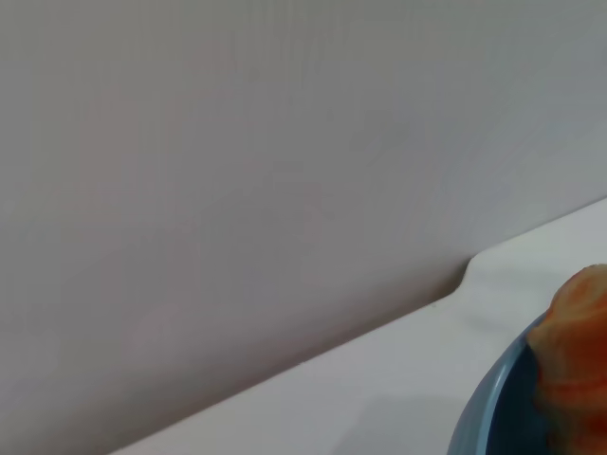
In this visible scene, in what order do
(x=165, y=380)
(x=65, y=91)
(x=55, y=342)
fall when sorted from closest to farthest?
(x=65, y=91)
(x=55, y=342)
(x=165, y=380)

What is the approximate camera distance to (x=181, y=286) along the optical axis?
297 mm

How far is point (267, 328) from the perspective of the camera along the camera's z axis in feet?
1.175

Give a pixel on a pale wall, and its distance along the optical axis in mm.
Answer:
[284, 141], 278 mm

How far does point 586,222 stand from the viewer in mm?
499

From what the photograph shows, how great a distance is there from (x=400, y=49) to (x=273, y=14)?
0.078 m

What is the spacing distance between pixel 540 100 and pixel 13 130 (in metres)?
0.312

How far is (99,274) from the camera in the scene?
264 millimetres

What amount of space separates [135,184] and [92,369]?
4.30 inches

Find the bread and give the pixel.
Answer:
[575, 349]

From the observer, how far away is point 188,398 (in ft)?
1.159

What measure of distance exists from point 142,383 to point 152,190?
0.416 feet

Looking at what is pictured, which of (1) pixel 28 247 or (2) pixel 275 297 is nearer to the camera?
(1) pixel 28 247

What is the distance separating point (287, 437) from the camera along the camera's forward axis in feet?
1.055

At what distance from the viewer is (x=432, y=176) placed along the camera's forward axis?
1.184ft

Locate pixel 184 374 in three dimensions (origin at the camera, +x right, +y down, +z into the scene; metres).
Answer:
(-0.066, 0.085, 0.339)

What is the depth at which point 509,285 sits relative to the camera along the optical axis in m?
0.430

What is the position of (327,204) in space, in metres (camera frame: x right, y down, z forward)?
(0.017, -0.014, 0.321)

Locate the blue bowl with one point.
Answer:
(482, 419)

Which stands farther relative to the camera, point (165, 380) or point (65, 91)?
point (165, 380)
